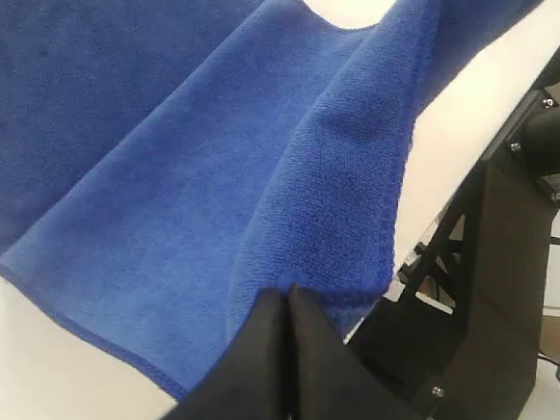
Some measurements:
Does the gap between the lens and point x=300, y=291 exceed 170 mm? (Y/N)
N.
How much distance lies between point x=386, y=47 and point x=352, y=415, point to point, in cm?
13.3 cm.
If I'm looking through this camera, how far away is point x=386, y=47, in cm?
16.5 cm.
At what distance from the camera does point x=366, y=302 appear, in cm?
14.3 cm.
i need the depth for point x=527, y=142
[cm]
50.0 cm.
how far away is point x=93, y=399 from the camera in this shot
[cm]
33.2 cm.
